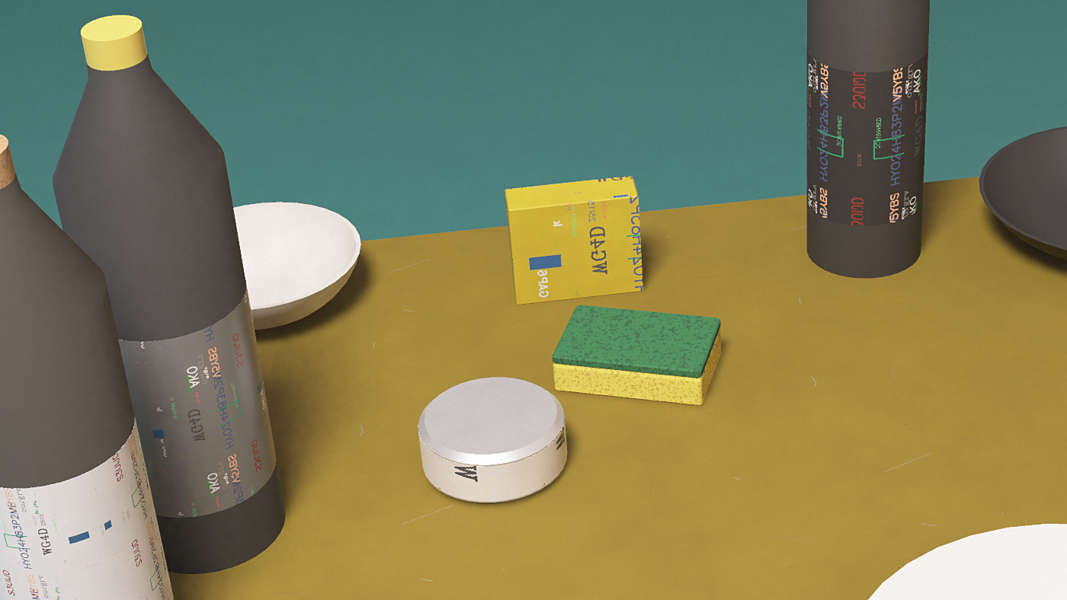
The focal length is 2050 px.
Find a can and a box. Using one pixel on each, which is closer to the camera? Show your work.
Can: pixel (492, 440), depth ≈ 116.4 cm
Box: pixel (575, 240), depth ≈ 132.7 cm
Compare the depths: 116.4 < 132.7
Closer: can
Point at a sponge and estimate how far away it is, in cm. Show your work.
Position in the image: (637, 355)
Opposite edges: (556, 346), (717, 362)
Span in pixels = √((717 − 556)² + (362 − 346)²) = 162 px
True span ≈ 9.9 cm
Distance = focal length × true span / span in pixels = 2050 × 9.9 / 162 = 125.3 cm
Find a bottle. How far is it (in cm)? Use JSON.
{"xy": [173, 301], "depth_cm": 104.4}
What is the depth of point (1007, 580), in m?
1.068
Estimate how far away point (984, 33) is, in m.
3.032
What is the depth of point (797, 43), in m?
3.048
